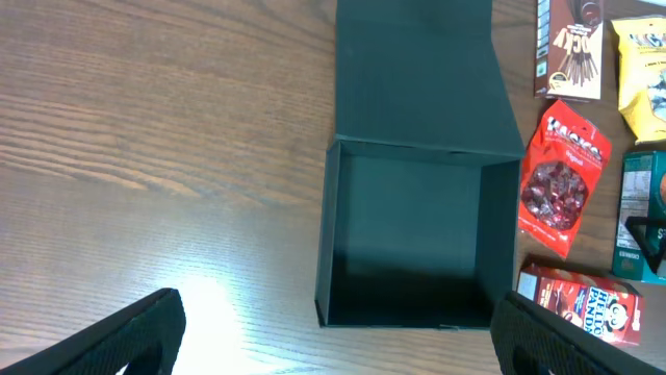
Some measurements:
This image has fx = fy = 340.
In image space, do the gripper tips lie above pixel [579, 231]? No.
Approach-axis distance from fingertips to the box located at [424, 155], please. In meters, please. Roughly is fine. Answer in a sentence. The remaining forward travel before the fingers are even with the box located at [424, 155] is 0.28 meters.
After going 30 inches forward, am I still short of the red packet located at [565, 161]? No.
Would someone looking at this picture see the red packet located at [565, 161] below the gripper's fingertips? No.
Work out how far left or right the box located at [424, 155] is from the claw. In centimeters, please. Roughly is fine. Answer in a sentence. To line the gripper up with the box located at [424, 155], it needs to move 10 centimeters right.
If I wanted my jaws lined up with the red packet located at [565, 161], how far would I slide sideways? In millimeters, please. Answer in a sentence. The lateral move that lines the hand up with the red packet located at [565, 161] is 281 millimeters right.
